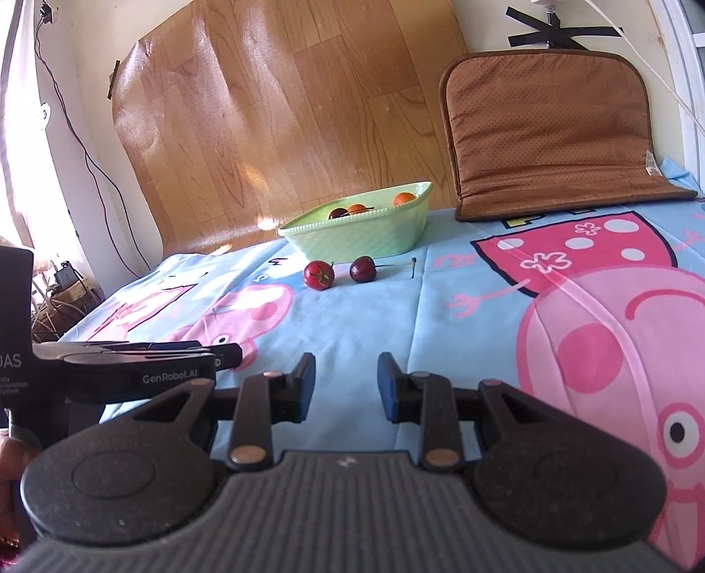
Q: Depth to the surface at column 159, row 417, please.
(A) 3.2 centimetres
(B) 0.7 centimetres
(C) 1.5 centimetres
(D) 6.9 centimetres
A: D
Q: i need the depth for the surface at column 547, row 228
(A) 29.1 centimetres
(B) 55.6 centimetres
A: A
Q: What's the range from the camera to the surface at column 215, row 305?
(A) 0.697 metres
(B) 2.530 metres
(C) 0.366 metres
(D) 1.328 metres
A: C
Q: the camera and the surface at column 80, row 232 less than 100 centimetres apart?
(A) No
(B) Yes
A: B
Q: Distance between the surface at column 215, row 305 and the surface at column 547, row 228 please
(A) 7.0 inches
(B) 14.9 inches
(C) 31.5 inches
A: B
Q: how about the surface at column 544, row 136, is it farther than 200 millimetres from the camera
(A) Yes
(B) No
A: A
